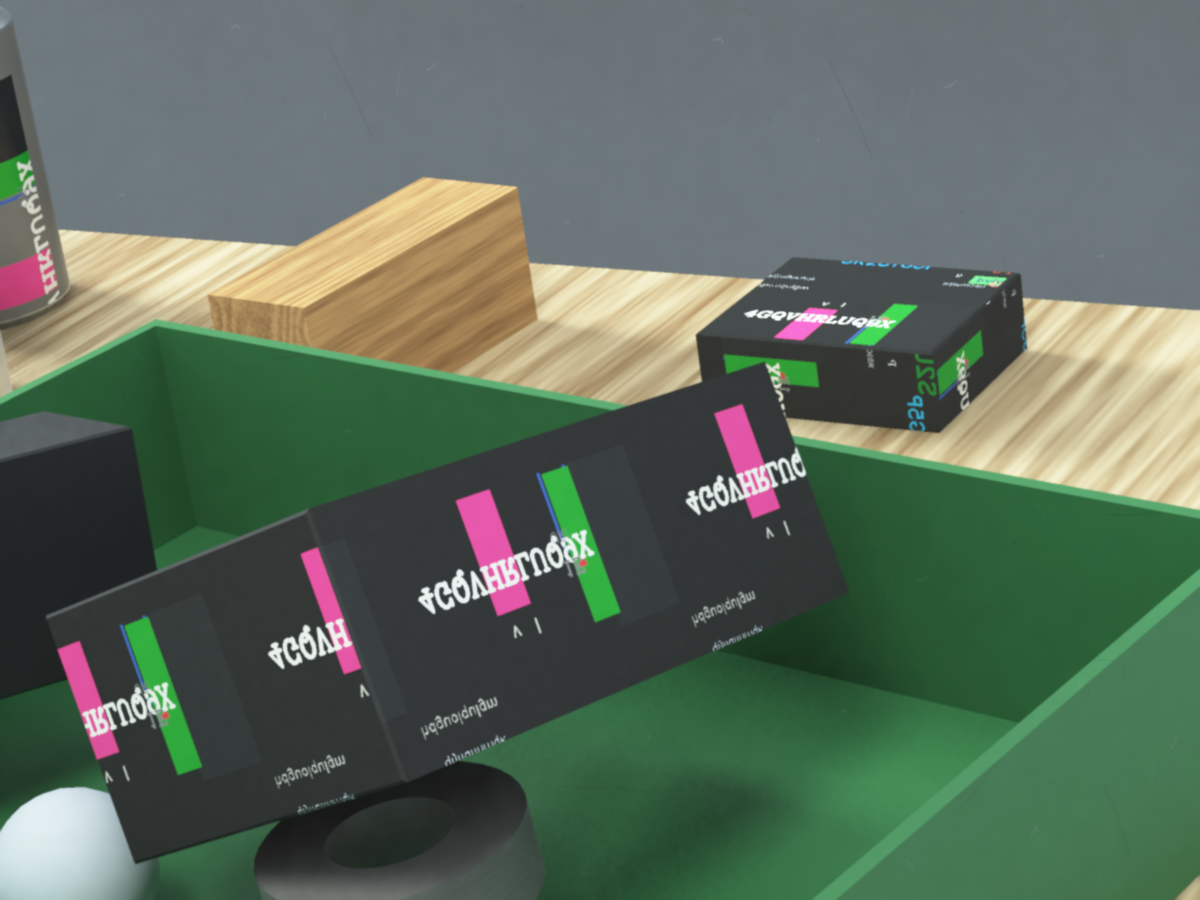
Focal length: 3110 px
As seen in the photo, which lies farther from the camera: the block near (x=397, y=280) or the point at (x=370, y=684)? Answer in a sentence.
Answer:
The block near (x=397, y=280) is the farther one.
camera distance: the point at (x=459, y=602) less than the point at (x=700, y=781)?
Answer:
Yes
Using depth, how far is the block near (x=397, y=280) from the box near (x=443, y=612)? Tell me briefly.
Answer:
Just about 42.7 centimetres.
